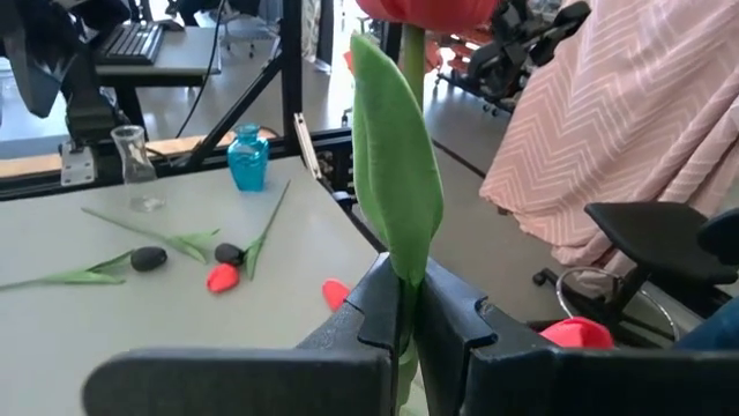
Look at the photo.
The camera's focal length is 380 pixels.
Compare the spot at (34,153) with the spot at (618,26): which one is closer to the camera?
Answer:
spot at (618,26)
Distance of the spot at (149,68) from the lens, in centimeters? Just the number.
Answer:
107
Who's farther from the camera here, the spot at (30,302) or the spot at (706,194)?
Answer:
spot at (706,194)
What distance separates the spot at (67,153) from the camera, in centimeters? Just the number.
Answer:
74
Tell me if the spot at (609,283) is nearer to the camera than 300 centimetres. Return a boolean.
Answer:
true
